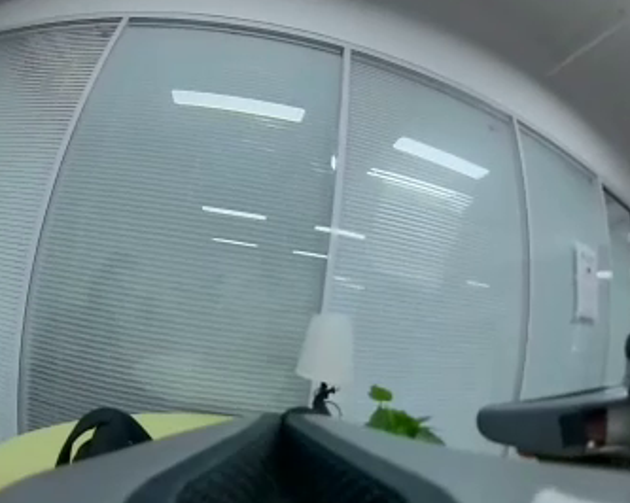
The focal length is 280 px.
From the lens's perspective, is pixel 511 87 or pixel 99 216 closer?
pixel 99 216

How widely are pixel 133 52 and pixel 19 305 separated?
3.944 feet

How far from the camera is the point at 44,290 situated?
739 millimetres

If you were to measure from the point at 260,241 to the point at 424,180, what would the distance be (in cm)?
79.9

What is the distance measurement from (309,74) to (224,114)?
45.7 centimetres

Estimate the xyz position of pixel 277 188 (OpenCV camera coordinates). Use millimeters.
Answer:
(-140, -242, 1066)

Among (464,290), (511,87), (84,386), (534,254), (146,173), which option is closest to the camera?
(84,386)

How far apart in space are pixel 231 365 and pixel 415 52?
1.84 meters

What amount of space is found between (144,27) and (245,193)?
3.474 feet

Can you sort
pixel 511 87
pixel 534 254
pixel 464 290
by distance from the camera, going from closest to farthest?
pixel 464 290 < pixel 534 254 < pixel 511 87

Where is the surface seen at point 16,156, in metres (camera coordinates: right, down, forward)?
(-1.211, -0.433, 0.780)

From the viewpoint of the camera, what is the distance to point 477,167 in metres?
1.41

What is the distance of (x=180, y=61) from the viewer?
3.508 ft

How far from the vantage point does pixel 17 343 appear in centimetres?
66.1

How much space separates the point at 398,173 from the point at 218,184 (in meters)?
0.76

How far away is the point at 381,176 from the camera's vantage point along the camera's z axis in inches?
47.58

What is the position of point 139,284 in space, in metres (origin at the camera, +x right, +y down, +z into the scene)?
(-0.597, 0.108, 0.853)

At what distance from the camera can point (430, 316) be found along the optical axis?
3.774 feet

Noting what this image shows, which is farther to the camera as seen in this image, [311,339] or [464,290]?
[464,290]

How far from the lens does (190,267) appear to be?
918 millimetres

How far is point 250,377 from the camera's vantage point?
900 millimetres

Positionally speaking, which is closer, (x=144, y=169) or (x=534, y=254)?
(x=144, y=169)

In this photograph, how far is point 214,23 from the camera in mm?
1146
